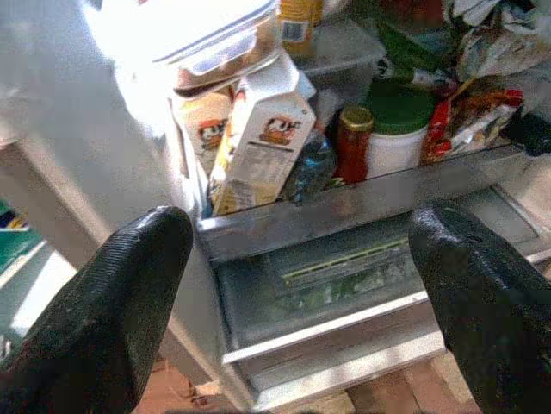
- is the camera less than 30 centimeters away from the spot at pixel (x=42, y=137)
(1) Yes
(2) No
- 1
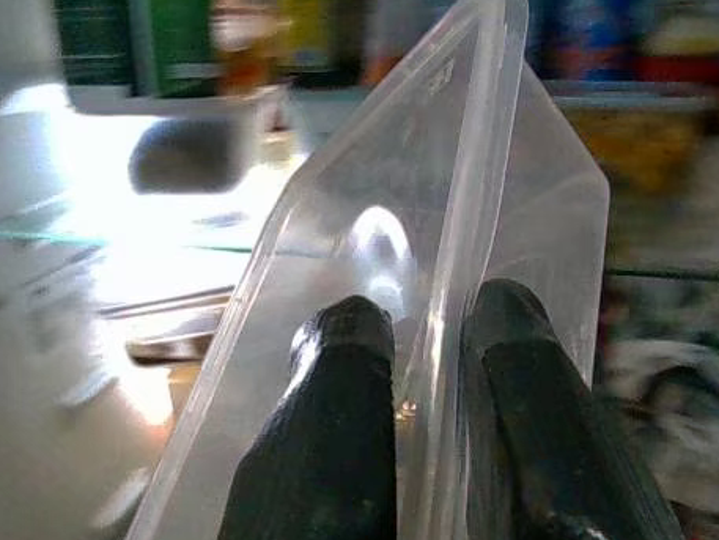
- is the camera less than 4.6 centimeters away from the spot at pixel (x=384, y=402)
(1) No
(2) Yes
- 1
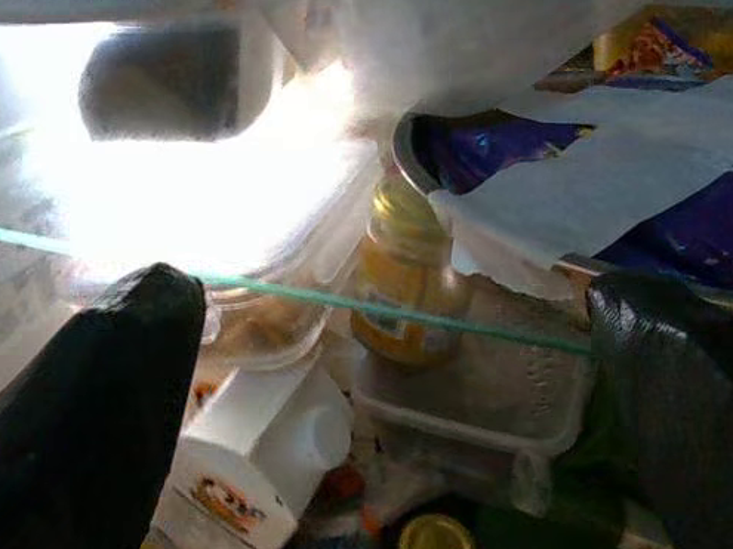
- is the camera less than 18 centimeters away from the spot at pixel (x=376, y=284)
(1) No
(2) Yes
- 1
